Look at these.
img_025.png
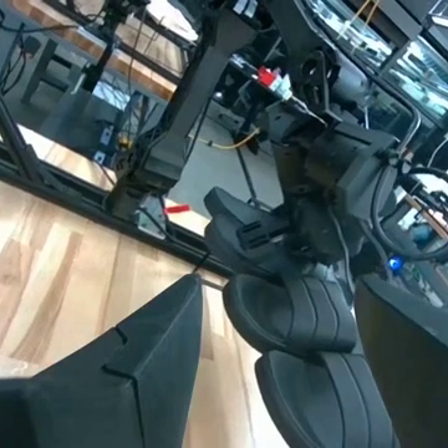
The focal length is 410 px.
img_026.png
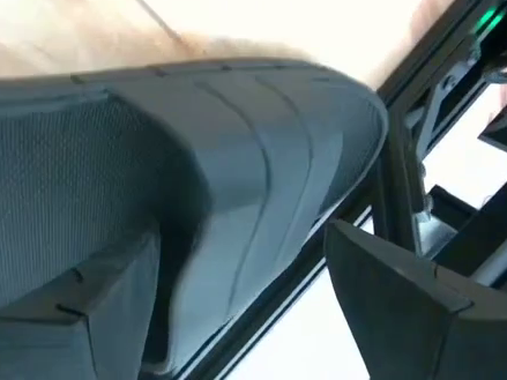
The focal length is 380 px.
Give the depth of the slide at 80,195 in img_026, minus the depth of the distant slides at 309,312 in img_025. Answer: -10.9 in.
